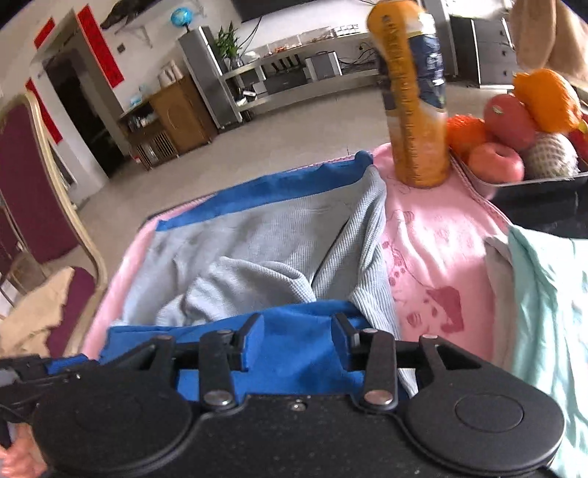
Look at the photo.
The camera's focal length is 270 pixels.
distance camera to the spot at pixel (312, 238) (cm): 35.1
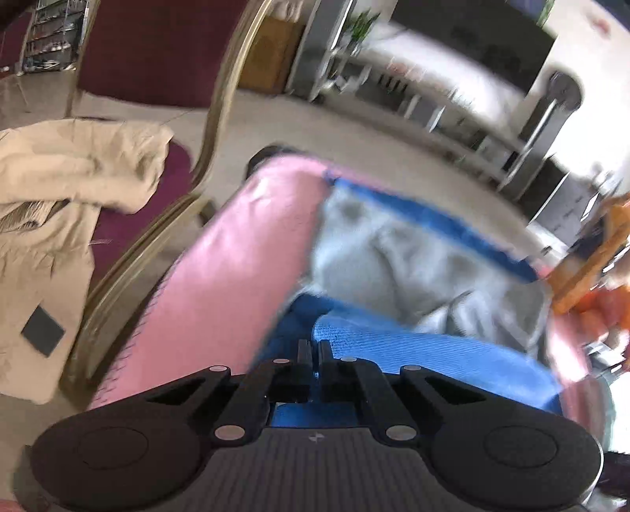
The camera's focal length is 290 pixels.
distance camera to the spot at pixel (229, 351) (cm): 22.4
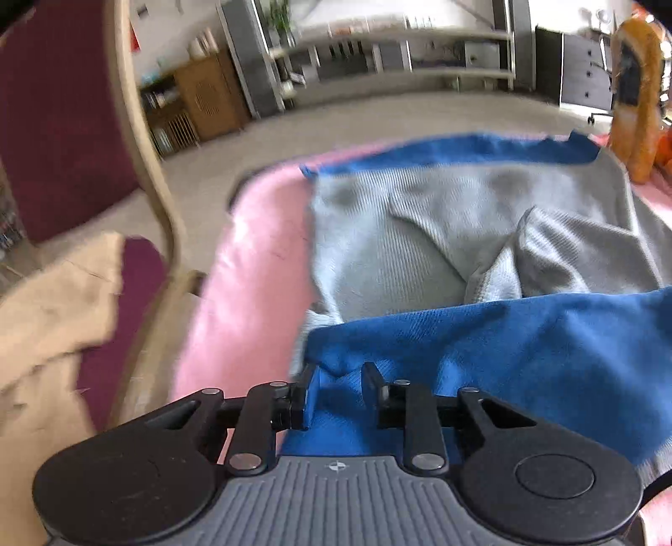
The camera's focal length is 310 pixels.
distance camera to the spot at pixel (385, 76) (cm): 170.4
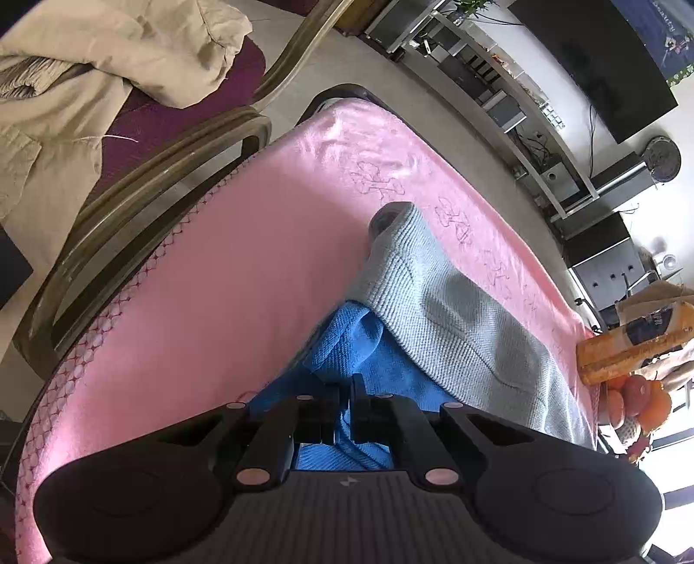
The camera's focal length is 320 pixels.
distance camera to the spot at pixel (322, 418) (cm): 10.0
